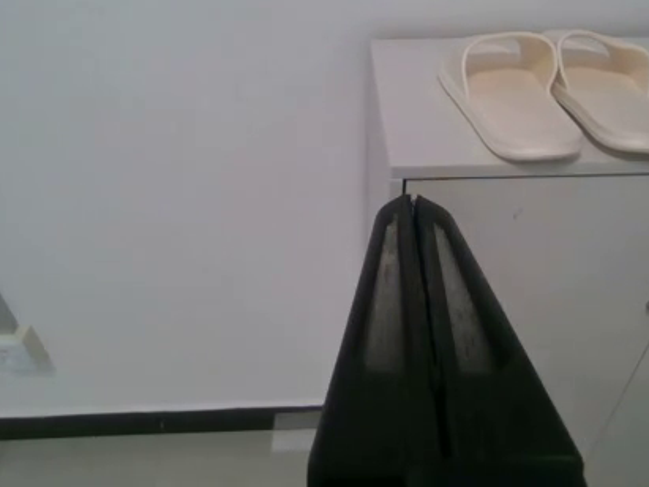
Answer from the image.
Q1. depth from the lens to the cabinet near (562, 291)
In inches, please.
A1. It's roughly 14.6 in from the lens.

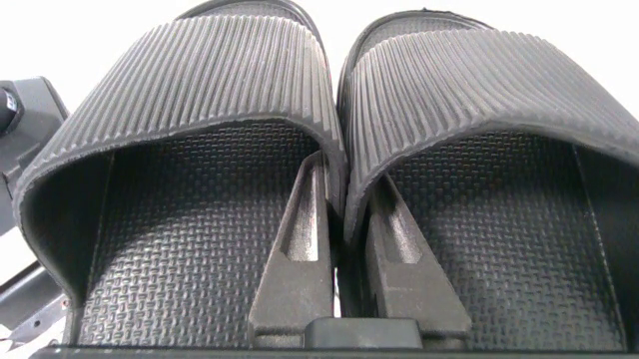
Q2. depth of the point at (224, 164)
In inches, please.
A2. It's roughly 5.0 in from the lens.

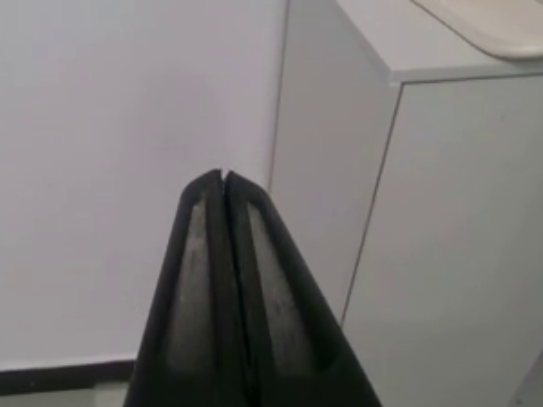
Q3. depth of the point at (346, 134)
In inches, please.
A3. It's roughly 18.1 in from the lens.

